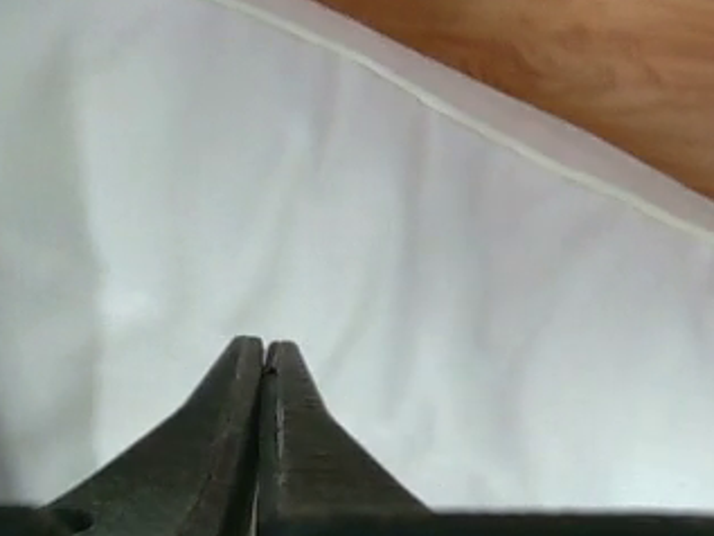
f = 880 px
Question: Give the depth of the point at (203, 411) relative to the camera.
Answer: 10.9 cm

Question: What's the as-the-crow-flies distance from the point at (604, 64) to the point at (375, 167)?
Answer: 9.9 cm

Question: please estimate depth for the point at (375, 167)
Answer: 22.1 cm

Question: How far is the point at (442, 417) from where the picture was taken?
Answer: 23.4 cm

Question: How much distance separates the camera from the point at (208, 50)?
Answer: 21.8 cm

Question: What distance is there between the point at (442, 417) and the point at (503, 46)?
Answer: 12.1 cm

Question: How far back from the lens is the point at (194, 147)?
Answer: 22.4 cm

